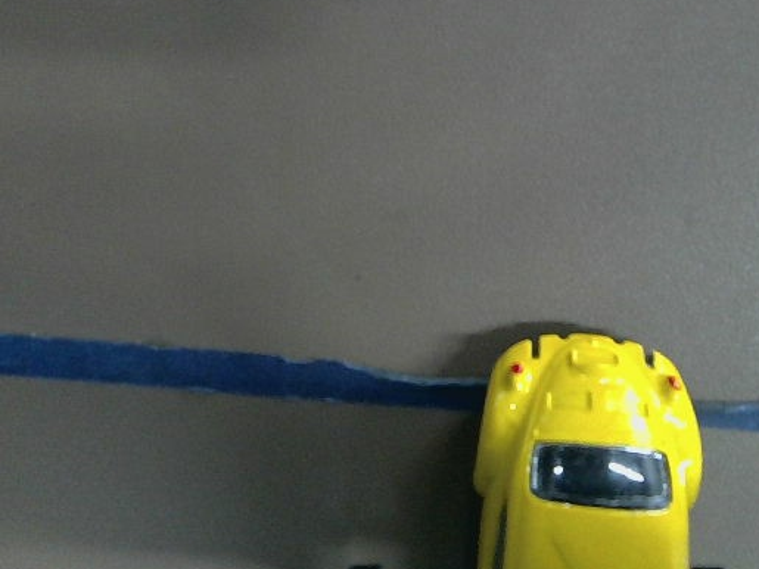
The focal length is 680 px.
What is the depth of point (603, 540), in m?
0.122
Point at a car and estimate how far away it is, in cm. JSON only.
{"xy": [587, 460], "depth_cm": 12.7}
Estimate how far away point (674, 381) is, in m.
0.141
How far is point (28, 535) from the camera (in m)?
0.165
